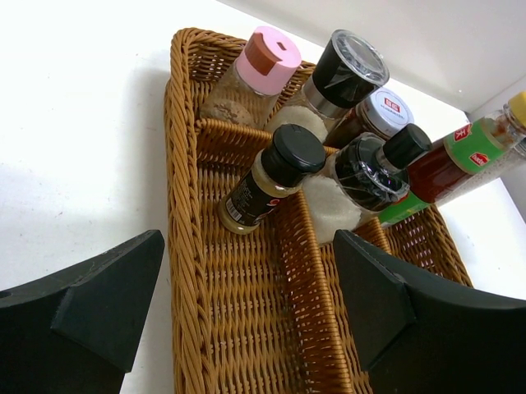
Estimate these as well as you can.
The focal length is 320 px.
Which is nearest the camera out of the white-lidded jar at pixel column 382, row 114 and the pink lid at pixel column 269, row 59? Use a full sentence.
Answer: From the camera's viewpoint, the closer of the white-lidded jar at pixel column 382, row 114 and the pink lid at pixel column 269, row 59 is the pink lid.
Can you estimate how wide the pink lid at pixel column 269, row 59 actually is? Use a full sentence.
Answer: The estimated width of the pink lid at pixel column 269, row 59 is 4.4 cm.
